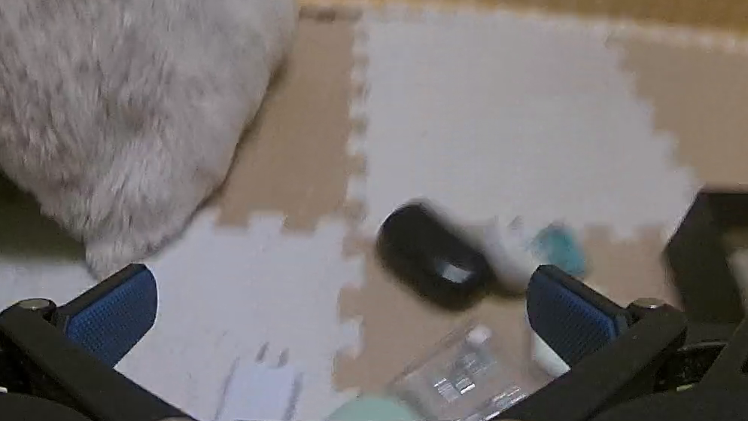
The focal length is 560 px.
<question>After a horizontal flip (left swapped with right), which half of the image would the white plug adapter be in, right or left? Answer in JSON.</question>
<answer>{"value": "right"}</answer>
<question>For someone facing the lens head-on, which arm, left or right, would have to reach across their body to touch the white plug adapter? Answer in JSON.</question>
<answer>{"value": "left"}</answer>
